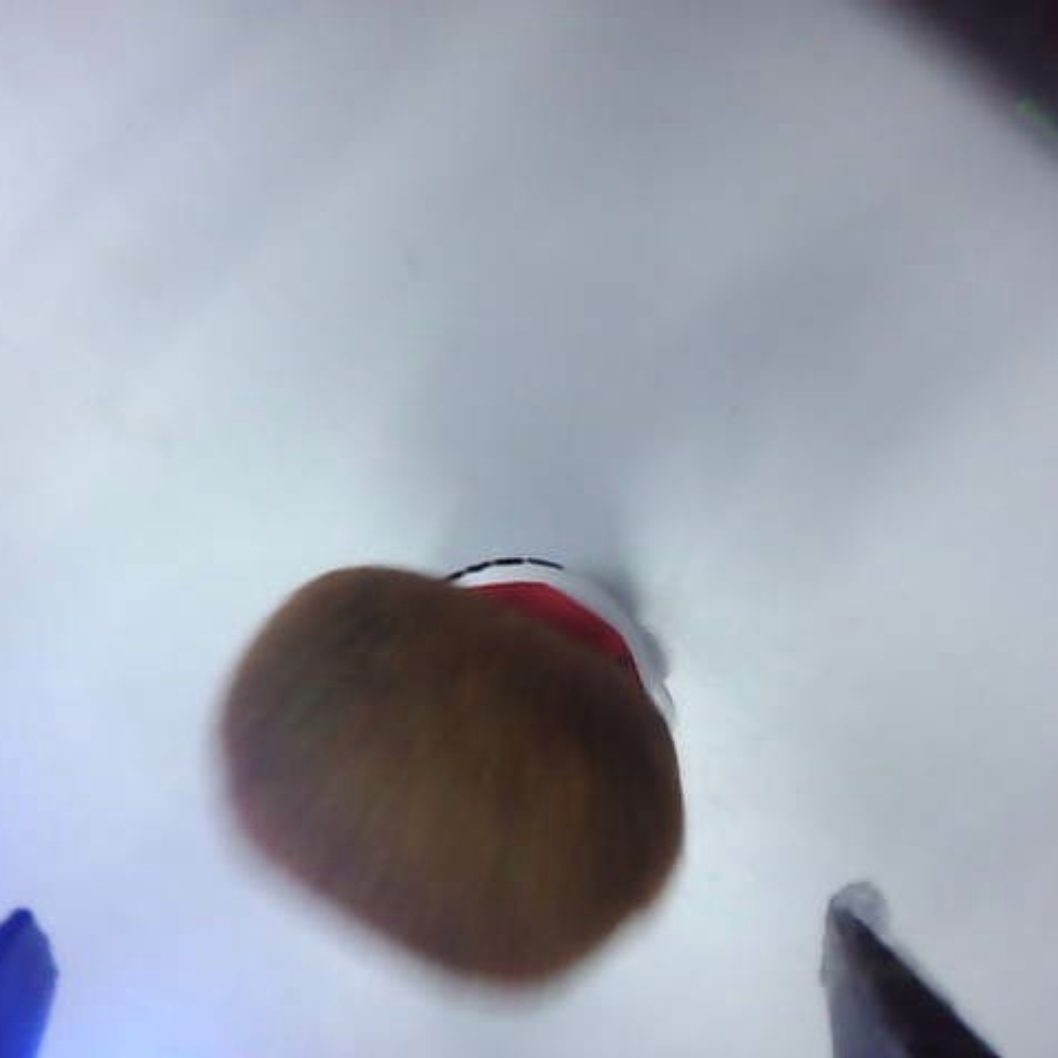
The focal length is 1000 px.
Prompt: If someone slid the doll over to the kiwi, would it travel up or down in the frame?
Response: down

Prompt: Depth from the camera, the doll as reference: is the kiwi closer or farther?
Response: closer

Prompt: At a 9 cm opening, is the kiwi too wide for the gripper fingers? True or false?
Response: false

